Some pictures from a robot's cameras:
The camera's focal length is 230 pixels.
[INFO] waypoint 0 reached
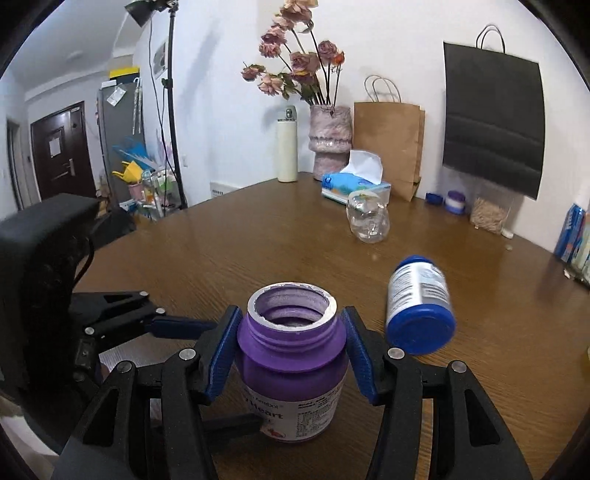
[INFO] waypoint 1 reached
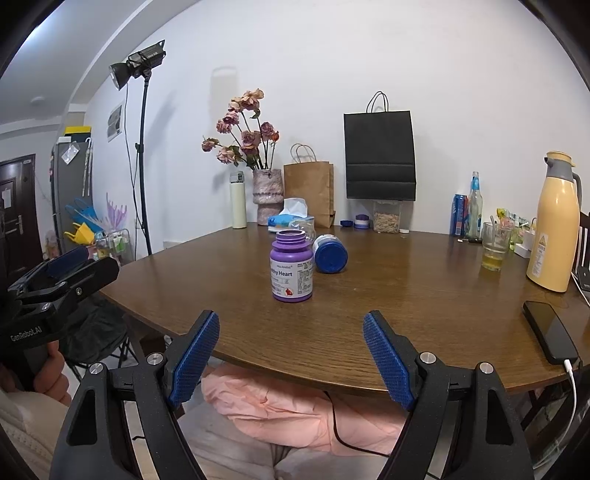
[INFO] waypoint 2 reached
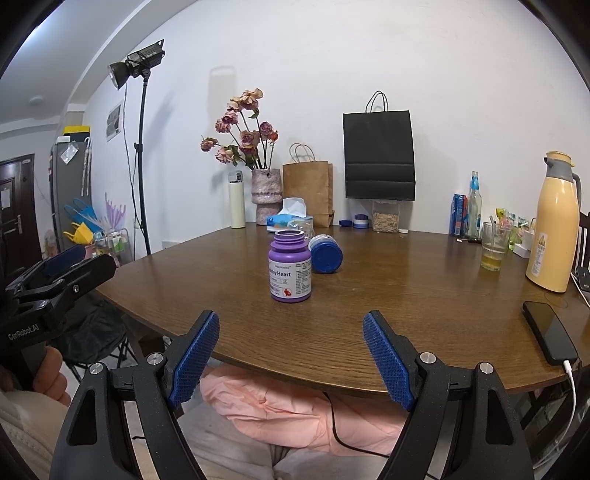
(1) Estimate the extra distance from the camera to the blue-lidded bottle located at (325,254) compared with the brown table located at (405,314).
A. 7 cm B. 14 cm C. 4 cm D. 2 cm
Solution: B
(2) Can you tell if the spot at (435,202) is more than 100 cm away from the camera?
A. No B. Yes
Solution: A
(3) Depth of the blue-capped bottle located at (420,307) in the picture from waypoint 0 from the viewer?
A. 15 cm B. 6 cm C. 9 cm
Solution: A
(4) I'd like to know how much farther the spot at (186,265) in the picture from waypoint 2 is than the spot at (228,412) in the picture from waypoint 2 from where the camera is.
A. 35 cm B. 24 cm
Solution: B
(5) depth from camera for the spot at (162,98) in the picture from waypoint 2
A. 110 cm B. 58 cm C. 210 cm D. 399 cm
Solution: A
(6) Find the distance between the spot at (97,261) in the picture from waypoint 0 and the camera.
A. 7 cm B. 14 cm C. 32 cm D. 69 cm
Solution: C
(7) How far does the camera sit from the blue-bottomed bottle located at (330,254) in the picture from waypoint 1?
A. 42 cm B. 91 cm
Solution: A
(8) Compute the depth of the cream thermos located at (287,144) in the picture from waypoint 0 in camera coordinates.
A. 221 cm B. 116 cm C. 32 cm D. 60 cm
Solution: D
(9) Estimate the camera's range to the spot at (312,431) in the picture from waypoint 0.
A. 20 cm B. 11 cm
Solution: B
